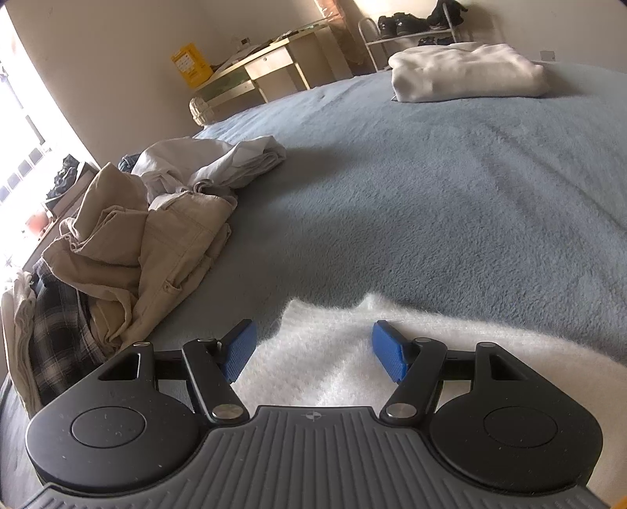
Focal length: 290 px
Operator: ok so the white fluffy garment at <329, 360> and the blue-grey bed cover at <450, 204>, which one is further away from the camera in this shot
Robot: blue-grey bed cover
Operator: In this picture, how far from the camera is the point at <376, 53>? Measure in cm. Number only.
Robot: 124.2
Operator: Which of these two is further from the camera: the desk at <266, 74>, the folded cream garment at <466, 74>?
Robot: desk
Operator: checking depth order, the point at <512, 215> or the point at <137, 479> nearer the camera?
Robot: point at <137, 479>
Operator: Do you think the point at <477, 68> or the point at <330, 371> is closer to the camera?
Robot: point at <330, 371>
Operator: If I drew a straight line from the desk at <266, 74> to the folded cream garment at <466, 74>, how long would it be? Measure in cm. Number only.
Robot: 131.0
